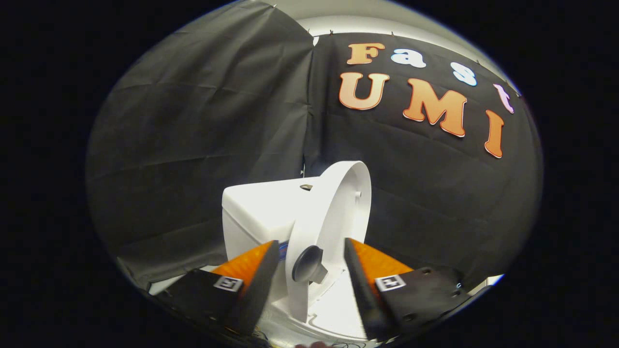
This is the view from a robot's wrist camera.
the depth at pixel 190,202? [centimeters] 61.2 cm
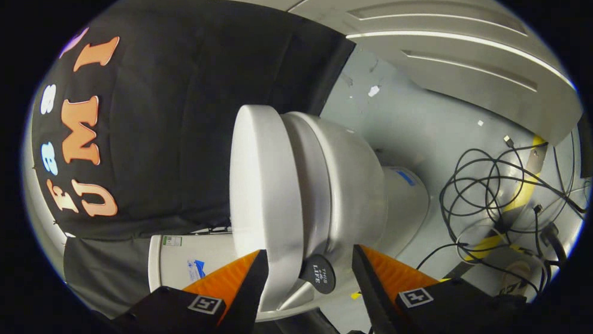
the depth at the seat at 313,190? [centimeters] 16.5 cm
